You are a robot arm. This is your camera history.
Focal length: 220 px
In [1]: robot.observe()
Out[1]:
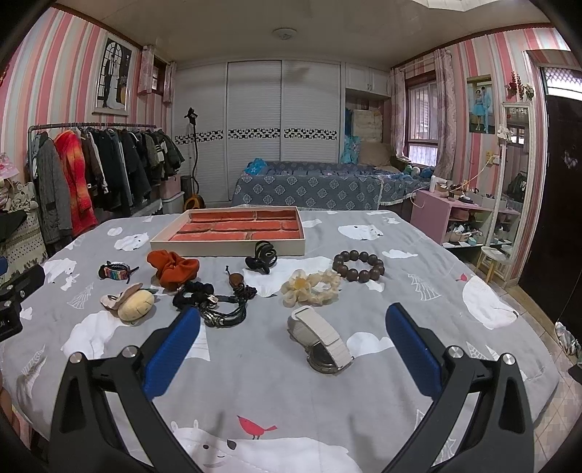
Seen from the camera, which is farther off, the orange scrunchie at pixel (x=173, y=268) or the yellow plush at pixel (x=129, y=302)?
Between the yellow plush at pixel (x=129, y=302) and the orange scrunchie at pixel (x=173, y=268), the one that lies farther from the camera is the orange scrunchie.
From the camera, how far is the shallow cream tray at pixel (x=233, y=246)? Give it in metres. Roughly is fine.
By my estimate, the shallow cream tray at pixel (x=233, y=246) is 0.42 m from the camera.
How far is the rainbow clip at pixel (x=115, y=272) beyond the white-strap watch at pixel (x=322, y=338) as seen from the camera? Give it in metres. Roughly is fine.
Compared with the white-strap watch at pixel (x=322, y=338), the rainbow clip at pixel (x=115, y=272) is farther from the lens by 0.12 m.
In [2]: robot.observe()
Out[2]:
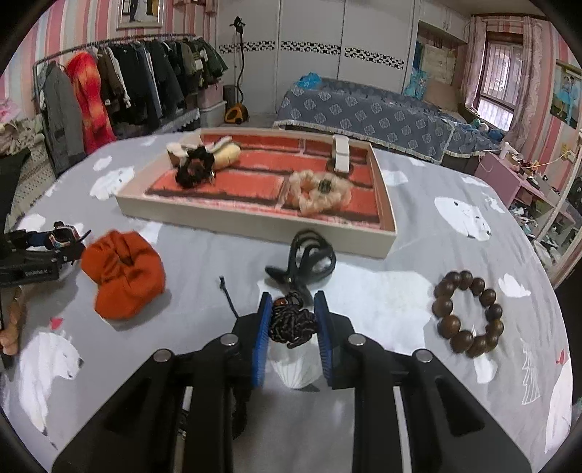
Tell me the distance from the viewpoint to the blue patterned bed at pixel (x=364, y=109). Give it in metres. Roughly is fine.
The camera is separated from the blue patterned bed at pixel (x=364, y=109) by 1.28 m.
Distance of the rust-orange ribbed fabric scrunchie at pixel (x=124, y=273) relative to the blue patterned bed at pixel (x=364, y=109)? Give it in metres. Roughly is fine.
The distance from the blue patterned bed at pixel (x=364, y=109) to the rust-orange ribbed fabric scrunchie at pixel (x=124, y=273) is 1.58 m.
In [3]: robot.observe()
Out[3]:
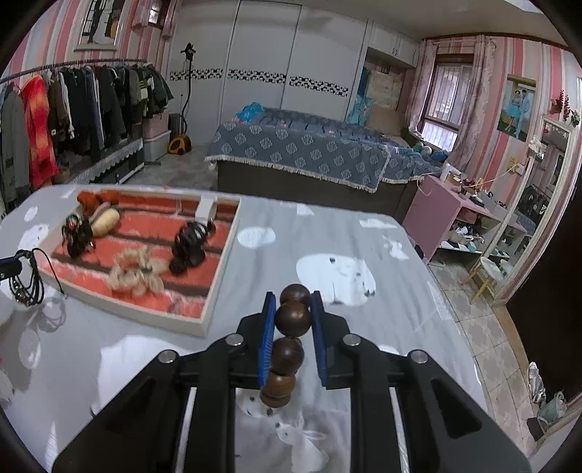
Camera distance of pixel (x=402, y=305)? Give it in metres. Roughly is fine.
Pixel (x=402, y=305) has a depth from the camera of 0.27 m.
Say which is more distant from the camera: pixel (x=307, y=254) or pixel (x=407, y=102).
Between pixel (x=307, y=254) and pixel (x=407, y=102), the one lying at greater depth is pixel (x=407, y=102).
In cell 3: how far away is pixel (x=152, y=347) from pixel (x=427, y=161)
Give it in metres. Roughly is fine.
From pixel (x=427, y=161) to pixel (x=152, y=347) it is 2.74 m.
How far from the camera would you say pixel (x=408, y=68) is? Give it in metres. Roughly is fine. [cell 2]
The scene depth at pixel (x=408, y=68) is 2.24 m.
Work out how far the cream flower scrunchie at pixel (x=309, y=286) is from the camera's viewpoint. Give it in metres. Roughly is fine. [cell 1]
The cream flower scrunchie at pixel (x=309, y=286) has a depth from the camera of 0.29 m.
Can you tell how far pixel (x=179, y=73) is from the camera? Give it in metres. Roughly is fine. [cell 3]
Along the camera's viewing axis, pixel (x=179, y=73) is 2.41 m out.
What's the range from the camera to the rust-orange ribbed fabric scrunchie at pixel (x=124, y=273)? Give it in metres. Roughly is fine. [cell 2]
The rust-orange ribbed fabric scrunchie at pixel (x=124, y=273) appears at a camera distance of 0.15 m.
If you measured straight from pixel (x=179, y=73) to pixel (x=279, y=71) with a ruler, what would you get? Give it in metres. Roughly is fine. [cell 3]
As the crow flies, pixel (x=179, y=73) to pixel (x=279, y=71) is 1.57 m.
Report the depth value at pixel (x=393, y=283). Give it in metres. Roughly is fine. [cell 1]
The distance from the camera to pixel (x=393, y=283) is 0.33 m.
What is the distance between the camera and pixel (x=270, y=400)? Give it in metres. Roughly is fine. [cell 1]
Looking through the camera, pixel (x=270, y=400) is about 0.16 m away.
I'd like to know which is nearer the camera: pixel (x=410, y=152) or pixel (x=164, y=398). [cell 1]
Of pixel (x=164, y=398) and pixel (x=410, y=152), the one nearer the lens is pixel (x=164, y=398).
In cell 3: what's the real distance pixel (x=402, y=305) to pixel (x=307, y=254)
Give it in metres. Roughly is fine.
A straight line from pixel (x=402, y=305) to pixel (x=307, y=254) would be 0.15 m long.
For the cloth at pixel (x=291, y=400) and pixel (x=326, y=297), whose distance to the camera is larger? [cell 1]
Of the pair the cloth at pixel (x=291, y=400) and pixel (x=326, y=297), the one farther out is pixel (x=326, y=297).
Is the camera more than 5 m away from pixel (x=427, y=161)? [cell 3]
no
